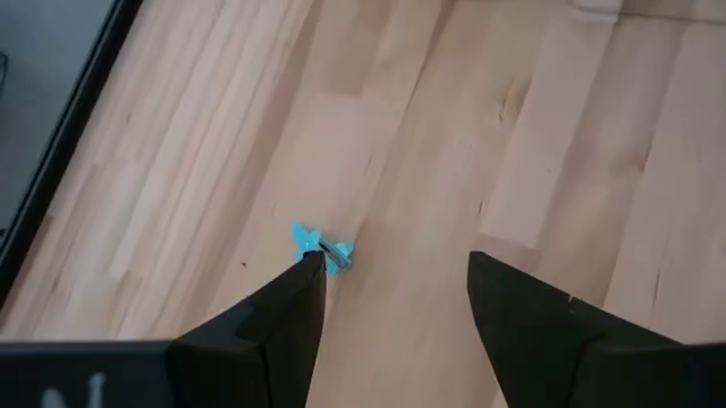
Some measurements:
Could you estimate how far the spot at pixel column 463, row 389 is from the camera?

0.266m

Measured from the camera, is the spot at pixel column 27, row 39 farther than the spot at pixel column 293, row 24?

yep

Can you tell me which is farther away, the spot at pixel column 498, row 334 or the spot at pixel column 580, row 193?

the spot at pixel column 580, row 193

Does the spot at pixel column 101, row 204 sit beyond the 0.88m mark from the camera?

nope

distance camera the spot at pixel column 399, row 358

0.283m

